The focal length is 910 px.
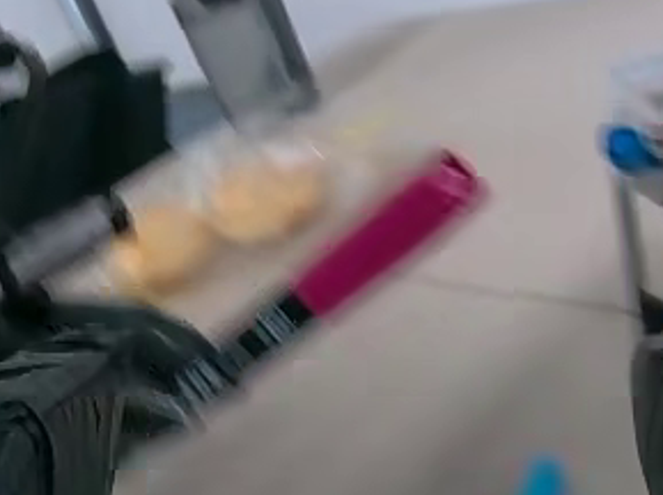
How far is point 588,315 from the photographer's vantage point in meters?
0.350

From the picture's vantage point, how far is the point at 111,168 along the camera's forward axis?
23.8 cm

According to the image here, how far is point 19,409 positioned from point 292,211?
17.98 inches

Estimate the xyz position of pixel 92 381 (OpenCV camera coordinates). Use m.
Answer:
(-0.023, 0.013, 0.086)

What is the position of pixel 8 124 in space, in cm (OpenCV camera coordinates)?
(-8.0, -3.0, 22.3)

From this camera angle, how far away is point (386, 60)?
789 millimetres

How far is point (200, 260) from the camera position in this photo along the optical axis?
54.0 cm

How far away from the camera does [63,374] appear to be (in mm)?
84

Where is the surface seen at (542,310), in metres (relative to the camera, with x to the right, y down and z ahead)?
(0.083, 0.025, 0.363)

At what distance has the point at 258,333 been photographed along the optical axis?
0.215 m

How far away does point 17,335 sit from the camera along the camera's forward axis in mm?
208

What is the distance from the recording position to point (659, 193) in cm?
29.1

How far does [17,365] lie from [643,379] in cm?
6.7

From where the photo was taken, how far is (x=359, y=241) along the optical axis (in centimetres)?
19.6
